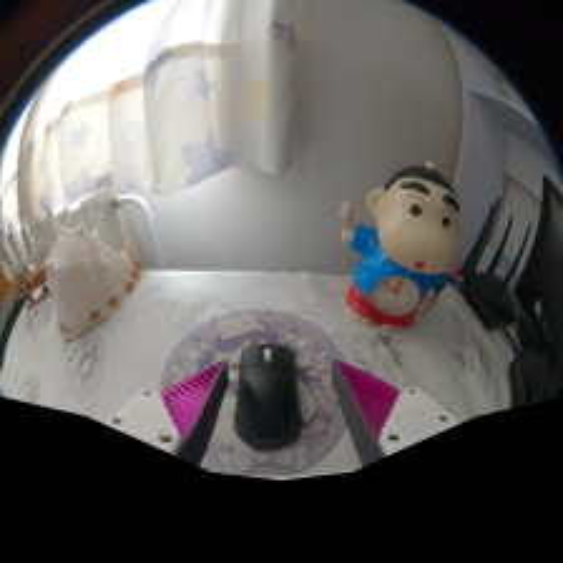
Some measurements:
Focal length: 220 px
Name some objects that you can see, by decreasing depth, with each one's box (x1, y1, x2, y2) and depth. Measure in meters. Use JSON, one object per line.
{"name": "white pipe", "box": [111, 194, 168, 269], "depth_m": 0.433}
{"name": "round purple mouse pad", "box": [161, 312, 344, 475], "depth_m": 0.270}
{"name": "cartoon boy figurine clock", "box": [342, 163, 460, 332], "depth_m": 0.207}
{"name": "black computer mouse", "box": [234, 344, 302, 450], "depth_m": 0.176}

